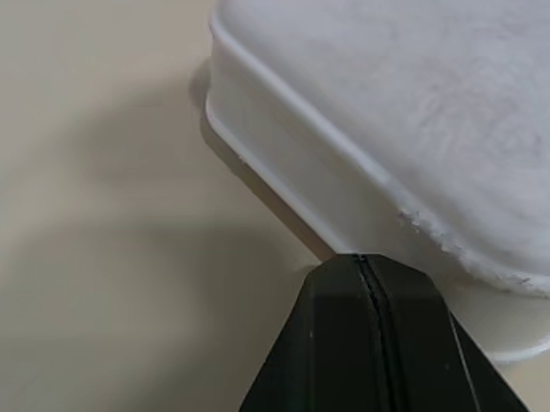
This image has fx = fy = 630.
(1) Which is further into the scene, the spot at pixel <365, 243> or the spot at pixel <170, 202>?
(A) the spot at pixel <170, 202>
(B) the spot at pixel <365, 243>
Solution: (A) the spot at pixel <170, 202>
